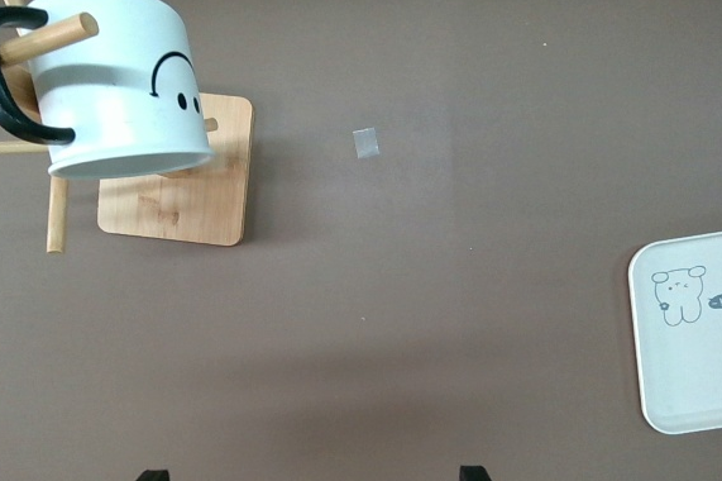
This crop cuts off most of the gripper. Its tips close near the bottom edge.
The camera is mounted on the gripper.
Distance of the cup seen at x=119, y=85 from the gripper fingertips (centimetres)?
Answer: My estimate: 22.3 centimetres.
